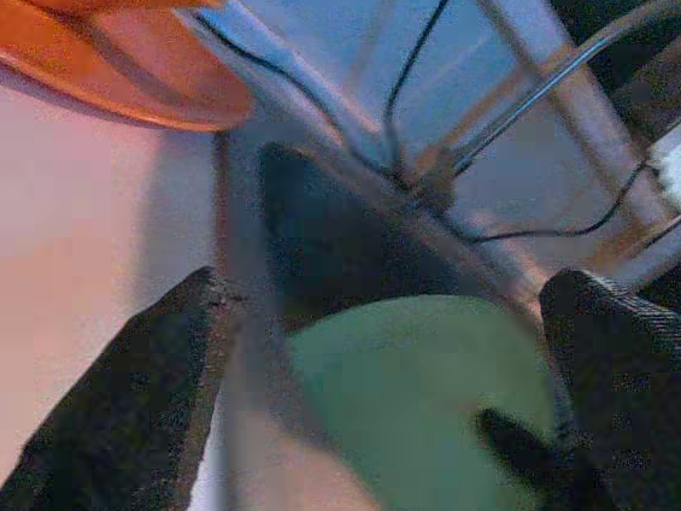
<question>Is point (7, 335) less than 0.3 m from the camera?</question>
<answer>Yes.</answer>
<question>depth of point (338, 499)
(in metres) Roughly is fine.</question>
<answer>0.17 m.</answer>
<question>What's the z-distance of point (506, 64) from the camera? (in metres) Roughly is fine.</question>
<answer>0.50 m.</answer>
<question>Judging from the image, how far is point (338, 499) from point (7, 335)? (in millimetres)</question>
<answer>114 mm.</answer>
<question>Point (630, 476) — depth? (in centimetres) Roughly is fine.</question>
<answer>7 cm.</answer>
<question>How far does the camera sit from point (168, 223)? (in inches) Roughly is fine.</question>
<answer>8 in.</answer>
